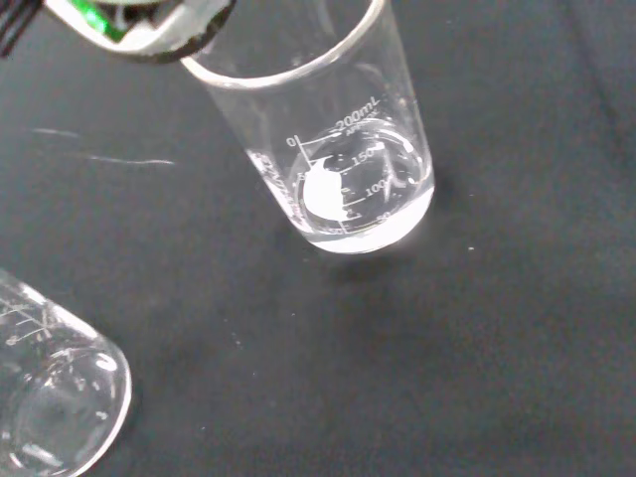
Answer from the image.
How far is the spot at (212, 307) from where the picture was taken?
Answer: 25.8 centimeters
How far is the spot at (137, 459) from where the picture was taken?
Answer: 23.0 centimeters
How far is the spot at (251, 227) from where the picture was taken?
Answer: 27.7 centimeters
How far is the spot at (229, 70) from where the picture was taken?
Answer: 22.1 centimeters
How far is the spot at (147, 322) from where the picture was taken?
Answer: 26.5 centimeters
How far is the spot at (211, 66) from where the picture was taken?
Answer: 21.1 centimeters
